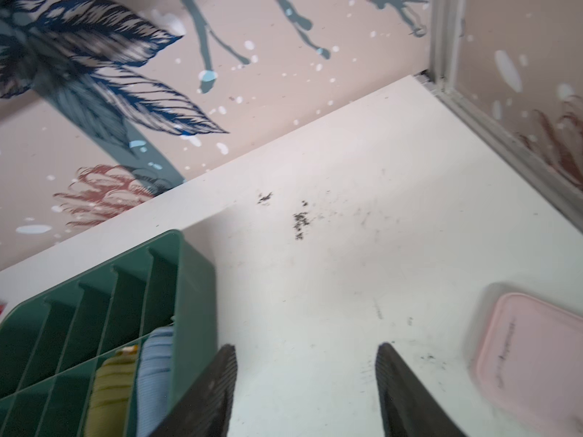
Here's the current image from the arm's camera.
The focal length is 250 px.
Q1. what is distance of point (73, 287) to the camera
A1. about 382 mm

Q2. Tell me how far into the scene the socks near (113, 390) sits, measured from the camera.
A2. about 265 mm

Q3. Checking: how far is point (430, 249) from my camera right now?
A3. about 283 mm

